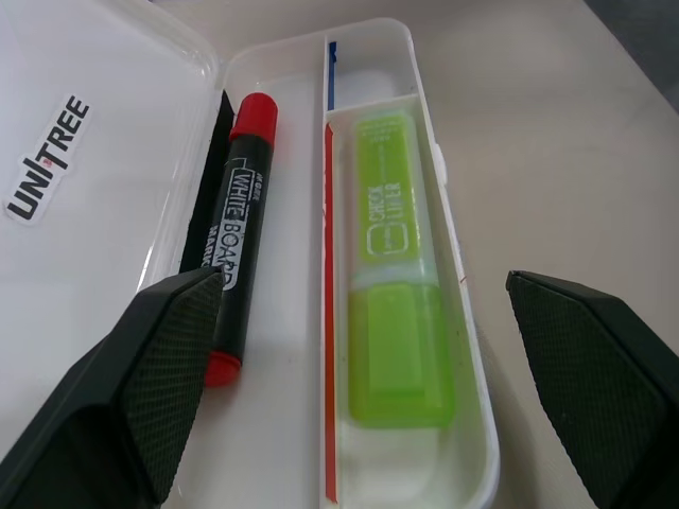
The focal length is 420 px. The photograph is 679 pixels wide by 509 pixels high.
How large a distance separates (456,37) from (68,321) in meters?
0.20

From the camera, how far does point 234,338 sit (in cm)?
11.8

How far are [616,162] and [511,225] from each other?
0.04 meters

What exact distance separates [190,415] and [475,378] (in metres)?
0.07

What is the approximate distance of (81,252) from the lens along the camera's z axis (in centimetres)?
12.4

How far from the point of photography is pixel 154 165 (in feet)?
0.50

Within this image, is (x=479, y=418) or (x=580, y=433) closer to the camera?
(x=580, y=433)

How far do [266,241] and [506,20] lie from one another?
0.16 metres

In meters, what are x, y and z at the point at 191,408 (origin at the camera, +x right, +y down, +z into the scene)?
(-0.029, 0.031, 0.084)

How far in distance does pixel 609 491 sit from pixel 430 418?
0.04 metres

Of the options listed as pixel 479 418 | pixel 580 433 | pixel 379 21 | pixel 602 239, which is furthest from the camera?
pixel 379 21

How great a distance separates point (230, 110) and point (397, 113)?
7.9 centimetres

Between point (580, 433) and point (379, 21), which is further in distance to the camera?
point (379, 21)

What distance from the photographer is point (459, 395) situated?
0.11 m

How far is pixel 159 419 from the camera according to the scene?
0.07 m

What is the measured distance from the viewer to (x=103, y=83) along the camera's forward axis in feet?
0.51

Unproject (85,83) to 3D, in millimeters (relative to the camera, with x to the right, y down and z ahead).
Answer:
(-92, -63, 151)

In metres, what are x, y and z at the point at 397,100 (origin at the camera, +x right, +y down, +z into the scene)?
(0.022, -0.058, 0.155)

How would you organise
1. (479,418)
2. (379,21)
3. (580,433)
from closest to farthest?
(580,433) → (479,418) → (379,21)

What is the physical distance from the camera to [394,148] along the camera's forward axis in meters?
0.14

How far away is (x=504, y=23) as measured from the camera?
0.20 metres

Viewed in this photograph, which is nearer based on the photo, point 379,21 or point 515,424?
point 515,424

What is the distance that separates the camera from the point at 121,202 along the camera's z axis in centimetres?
13.9
